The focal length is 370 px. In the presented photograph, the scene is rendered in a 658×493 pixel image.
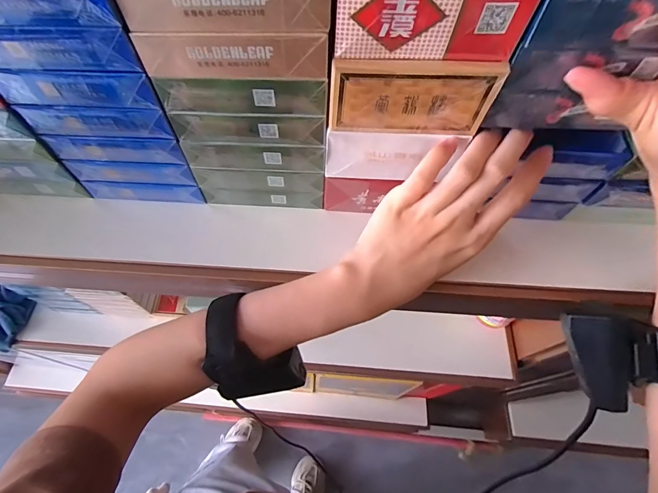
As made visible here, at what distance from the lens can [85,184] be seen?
0.29m

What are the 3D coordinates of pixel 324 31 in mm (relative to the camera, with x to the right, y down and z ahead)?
(-3, -104, 180)

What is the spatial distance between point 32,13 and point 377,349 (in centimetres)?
115.9

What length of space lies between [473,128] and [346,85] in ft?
0.27

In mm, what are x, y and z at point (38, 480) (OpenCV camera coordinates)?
(-157, 127, 187)

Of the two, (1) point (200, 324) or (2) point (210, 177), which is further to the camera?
(2) point (210, 177)

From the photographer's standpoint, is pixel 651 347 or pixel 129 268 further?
pixel 129 268

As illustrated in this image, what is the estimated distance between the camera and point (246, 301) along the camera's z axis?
0.26 m

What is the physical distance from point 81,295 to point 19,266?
0.32 metres

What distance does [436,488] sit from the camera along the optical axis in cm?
119.9

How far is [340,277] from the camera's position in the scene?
0.25 meters

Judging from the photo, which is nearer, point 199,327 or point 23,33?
point 23,33

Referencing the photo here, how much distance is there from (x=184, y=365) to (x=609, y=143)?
1.033 feet

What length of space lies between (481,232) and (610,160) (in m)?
0.10

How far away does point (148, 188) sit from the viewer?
0.976 ft

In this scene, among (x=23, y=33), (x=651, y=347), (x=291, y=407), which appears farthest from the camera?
(x=291, y=407)

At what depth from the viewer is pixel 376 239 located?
25.5 cm

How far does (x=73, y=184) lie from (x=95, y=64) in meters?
0.14

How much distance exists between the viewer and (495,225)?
0.24 meters

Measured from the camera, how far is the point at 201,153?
10.21 inches

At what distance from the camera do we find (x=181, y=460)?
1225mm

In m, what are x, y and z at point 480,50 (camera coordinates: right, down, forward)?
(0.074, -0.097, 0.190)

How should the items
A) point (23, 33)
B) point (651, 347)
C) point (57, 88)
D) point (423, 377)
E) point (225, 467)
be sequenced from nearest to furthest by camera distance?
point (23, 33) < point (57, 88) < point (651, 347) < point (225, 467) < point (423, 377)
